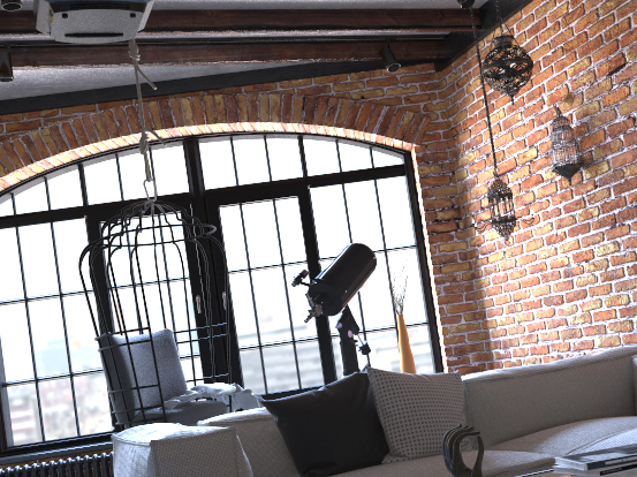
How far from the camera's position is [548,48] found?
5397mm

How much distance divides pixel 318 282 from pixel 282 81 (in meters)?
1.69

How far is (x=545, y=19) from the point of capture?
17.7 ft

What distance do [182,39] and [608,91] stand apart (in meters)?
2.42

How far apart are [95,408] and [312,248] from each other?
38018 mm

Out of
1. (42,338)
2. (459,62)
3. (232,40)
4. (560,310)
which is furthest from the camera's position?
(42,338)

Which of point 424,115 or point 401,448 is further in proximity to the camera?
point 424,115

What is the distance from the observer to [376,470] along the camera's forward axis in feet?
11.5

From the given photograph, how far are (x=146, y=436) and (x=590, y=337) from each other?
2.68 meters

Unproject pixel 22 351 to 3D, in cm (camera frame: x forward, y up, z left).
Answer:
(4283, -466, 1199)

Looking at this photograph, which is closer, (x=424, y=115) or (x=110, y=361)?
(x=110, y=361)

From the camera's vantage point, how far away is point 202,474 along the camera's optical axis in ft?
9.93

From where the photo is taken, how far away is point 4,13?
5215 mm

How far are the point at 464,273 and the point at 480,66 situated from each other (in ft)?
4.96

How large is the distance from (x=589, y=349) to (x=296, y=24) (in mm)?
2356

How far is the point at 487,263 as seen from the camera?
248 inches

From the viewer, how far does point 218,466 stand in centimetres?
305

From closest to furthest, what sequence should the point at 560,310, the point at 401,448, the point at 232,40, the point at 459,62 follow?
1. the point at 401,448
2. the point at 560,310
3. the point at 232,40
4. the point at 459,62

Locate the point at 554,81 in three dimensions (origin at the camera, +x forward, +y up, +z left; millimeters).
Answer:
(5372, 834, -1251)

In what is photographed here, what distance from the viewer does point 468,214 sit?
21.3 feet

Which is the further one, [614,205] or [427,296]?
[427,296]

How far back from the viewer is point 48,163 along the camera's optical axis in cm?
675

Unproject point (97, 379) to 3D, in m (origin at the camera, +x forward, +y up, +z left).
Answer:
(43.28, -5.89, 9.13)
